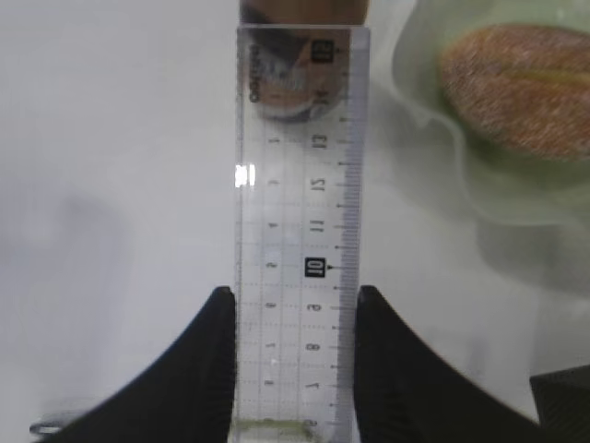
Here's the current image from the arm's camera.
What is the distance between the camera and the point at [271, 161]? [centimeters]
The depth of the point at [271, 161] is 10.7 centimetres.
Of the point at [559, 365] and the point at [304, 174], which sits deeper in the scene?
Of the pair the point at [559, 365] and the point at [304, 174], the one farther out is the point at [559, 365].
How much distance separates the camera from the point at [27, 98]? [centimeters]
Along the camera's viewing axis, the point at [27, 98] is 26.7 centimetres out.
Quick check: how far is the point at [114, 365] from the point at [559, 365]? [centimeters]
Going straight from the point at [114, 365] to the point at [559, 365] covers 23.7 centimetres.
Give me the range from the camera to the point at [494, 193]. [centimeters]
In this image, the depth of the point at [494, 193] is roughly 27.0 centimetres.
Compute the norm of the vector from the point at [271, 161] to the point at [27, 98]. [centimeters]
A string stretched from the point at [271, 161] to the point at [27, 98] would measure 22.6 centimetres.
